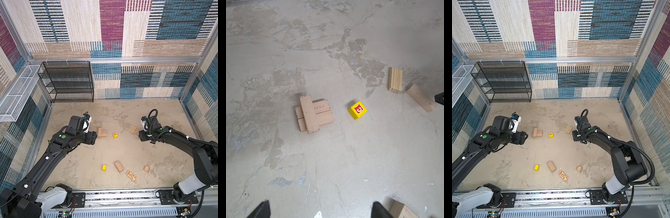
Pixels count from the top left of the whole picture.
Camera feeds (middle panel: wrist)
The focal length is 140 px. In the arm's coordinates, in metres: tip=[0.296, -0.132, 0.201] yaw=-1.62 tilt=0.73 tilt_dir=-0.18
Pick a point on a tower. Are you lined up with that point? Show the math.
Tower: at (313, 114)
Spot straight below the gripper: (308, 170)
Gap right in the image: about 0.007 m
Gap up in the image: about 0.104 m
Image right, in the arm's axes = (cos(yaw), sin(yaw)) = (cos(-1.62), sin(-1.62)) = (-0.049, -0.999)
Image up, in the arm's axes = (-sin(yaw), cos(yaw)) = (0.999, -0.049)
Move = gap right * image right + gap up * image up = 0.007 * (-0.049, -0.999) + 0.104 * (0.999, -0.049) = (0.104, -0.012) m
Goal = tip + move = (0.296, -0.132) + (0.104, -0.012) = (0.400, -0.144) m
Distance to move = sqrt(0.104^2 + (-0.012)^2) = 0.105 m
Lined up (within 0.02 m)? 0.105 >= 0.02, so no
